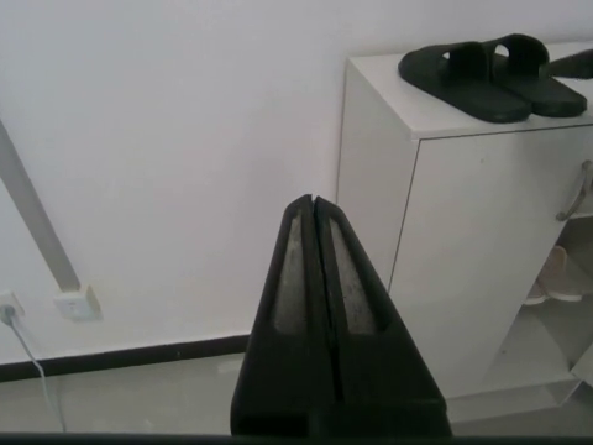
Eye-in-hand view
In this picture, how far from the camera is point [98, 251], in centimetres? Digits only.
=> 66.8
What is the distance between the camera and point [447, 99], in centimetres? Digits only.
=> 41.5
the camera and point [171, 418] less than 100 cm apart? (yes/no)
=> Yes
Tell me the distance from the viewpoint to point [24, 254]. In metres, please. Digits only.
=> 0.644
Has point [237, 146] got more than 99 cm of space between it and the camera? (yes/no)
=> No
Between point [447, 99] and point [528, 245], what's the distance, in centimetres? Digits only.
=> 21.7
